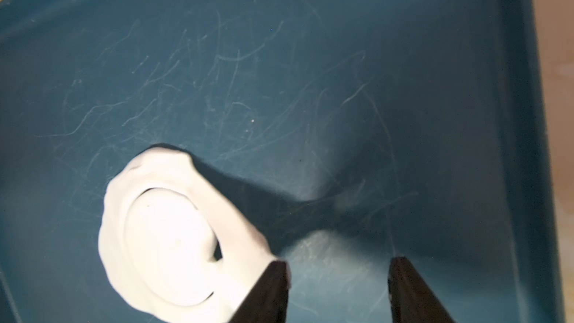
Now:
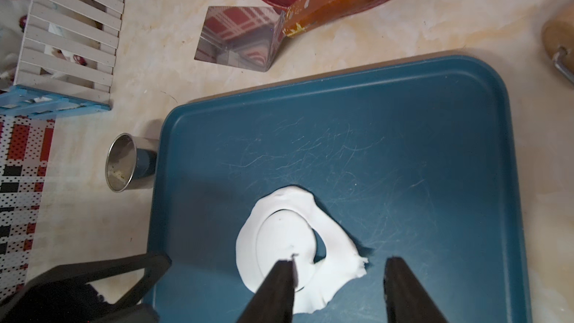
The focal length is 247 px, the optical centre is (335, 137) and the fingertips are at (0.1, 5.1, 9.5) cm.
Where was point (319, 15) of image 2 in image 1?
out of view
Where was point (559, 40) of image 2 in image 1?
out of view
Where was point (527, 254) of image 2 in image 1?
[551, 176]
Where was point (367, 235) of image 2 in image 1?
[288, 198]
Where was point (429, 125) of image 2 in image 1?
out of view
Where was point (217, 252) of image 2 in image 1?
[80, 270]
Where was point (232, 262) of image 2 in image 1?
[103, 278]
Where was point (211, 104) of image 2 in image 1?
out of view
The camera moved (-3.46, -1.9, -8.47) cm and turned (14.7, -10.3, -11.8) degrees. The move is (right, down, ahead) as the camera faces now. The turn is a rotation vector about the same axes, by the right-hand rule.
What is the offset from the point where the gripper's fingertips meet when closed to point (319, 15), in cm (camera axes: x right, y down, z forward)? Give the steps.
Match in image 1: out of view, so can't triangulate
Estimated depth: about 16.4 cm
Right of the camera: about -1.1 cm
Down from the camera: about -7.6 cm
From the fingertips = (right, down, depth) - fingertips = (-1.1, -7.6, 16.4) - (0.1, 5.1, 9.5) = (-1.2, -12.7, 6.9) cm
Between the fingers? no
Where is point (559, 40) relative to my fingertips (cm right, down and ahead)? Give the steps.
Match in image 1: out of view, so can't triangulate
Estimated depth: about 14.7 cm
Right of the camera: about 13.4 cm
Down from the camera: about -5.4 cm
From the fingertips = (right, down, depth) - fingertips = (13.4, -5.4, 14.7) - (0.1, 5.1, 9.5) = (13.3, -10.5, 5.2) cm
Between the fingers? no
